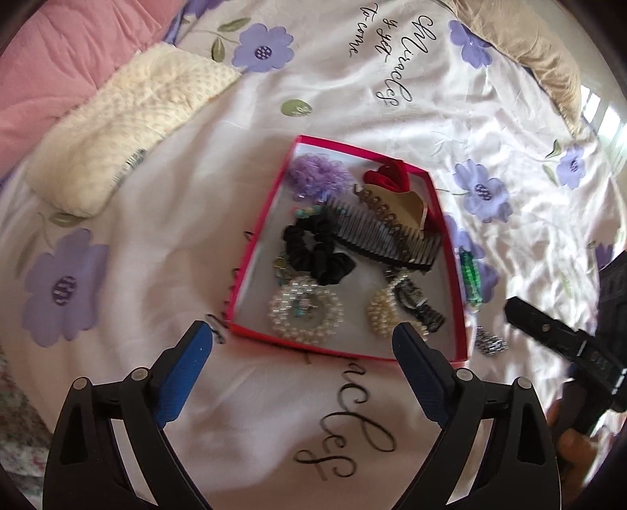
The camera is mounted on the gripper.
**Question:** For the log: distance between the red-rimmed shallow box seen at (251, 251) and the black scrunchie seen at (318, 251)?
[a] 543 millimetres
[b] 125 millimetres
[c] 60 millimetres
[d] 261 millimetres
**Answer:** [c]

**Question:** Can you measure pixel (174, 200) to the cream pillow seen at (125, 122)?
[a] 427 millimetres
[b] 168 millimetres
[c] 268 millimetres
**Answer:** [b]

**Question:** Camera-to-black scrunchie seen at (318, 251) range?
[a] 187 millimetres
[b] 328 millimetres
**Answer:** [a]

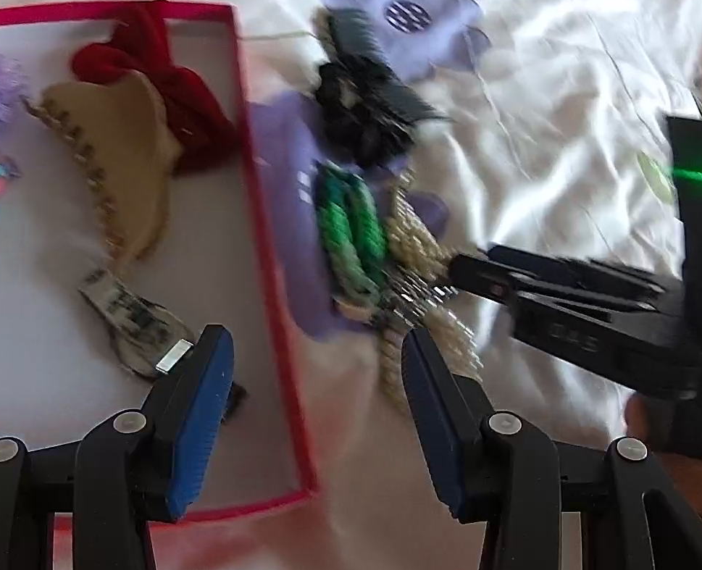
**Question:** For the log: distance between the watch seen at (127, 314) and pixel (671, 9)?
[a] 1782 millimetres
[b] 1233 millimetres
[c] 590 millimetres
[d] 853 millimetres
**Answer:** [d]

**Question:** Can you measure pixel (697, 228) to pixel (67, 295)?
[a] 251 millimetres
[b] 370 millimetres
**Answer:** [a]

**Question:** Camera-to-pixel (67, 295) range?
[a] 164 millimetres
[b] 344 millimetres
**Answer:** [a]

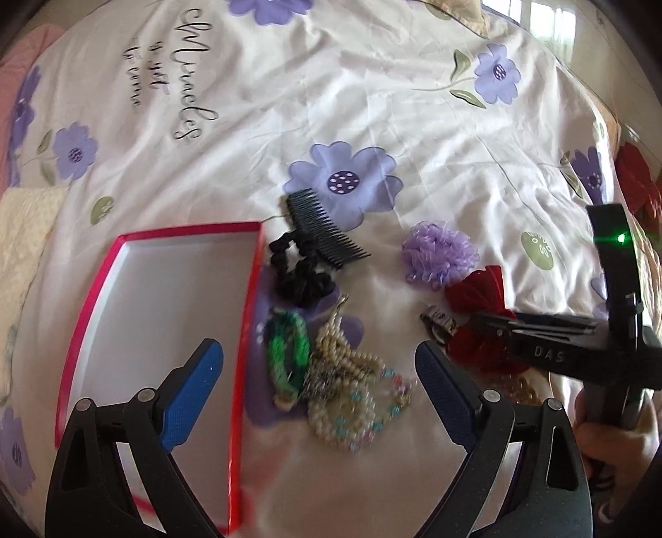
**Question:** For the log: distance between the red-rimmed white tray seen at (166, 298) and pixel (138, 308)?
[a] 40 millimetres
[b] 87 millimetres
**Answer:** [a]

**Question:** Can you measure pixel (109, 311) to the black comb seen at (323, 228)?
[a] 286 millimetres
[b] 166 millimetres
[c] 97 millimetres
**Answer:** [a]

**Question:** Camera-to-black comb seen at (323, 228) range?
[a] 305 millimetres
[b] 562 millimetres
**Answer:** [a]

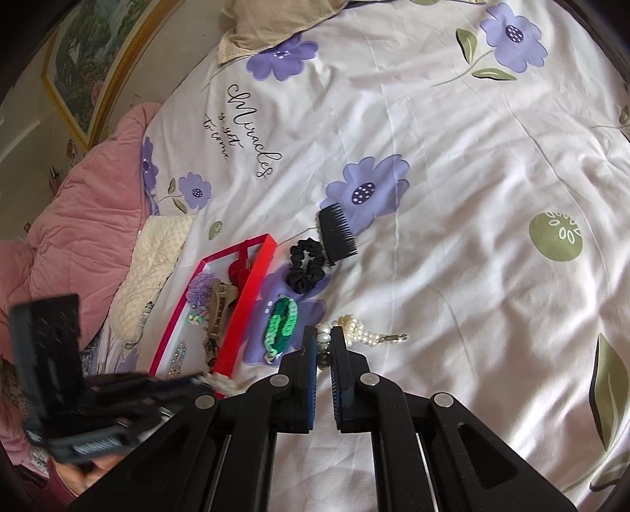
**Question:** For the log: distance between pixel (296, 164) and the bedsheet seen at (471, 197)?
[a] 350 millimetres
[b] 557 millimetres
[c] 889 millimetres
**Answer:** [a]

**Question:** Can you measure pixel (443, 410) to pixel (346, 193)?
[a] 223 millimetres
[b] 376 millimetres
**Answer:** [b]

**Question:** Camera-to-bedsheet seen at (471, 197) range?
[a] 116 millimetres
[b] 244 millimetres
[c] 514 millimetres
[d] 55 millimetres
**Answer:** [b]

